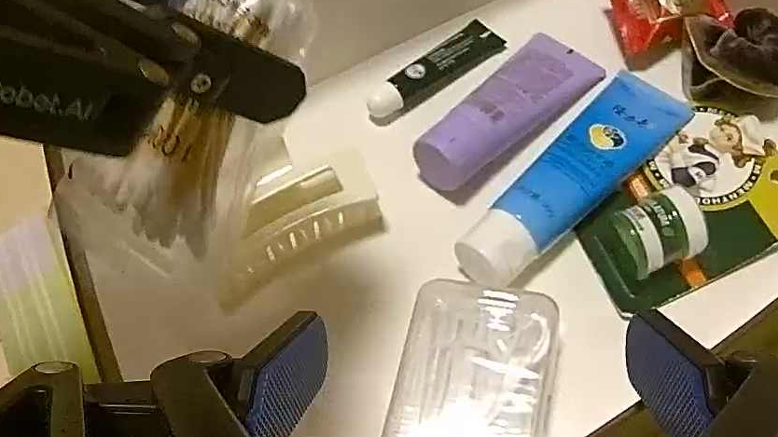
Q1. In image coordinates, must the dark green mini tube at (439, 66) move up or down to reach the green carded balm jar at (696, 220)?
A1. down

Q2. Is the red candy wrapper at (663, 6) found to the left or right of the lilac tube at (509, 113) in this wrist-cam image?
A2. right

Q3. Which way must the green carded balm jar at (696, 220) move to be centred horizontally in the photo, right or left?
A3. left

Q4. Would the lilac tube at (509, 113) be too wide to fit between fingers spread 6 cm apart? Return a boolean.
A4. false

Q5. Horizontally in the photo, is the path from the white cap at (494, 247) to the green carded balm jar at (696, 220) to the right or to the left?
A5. right

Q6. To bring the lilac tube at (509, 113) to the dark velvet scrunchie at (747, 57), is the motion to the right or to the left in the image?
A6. right

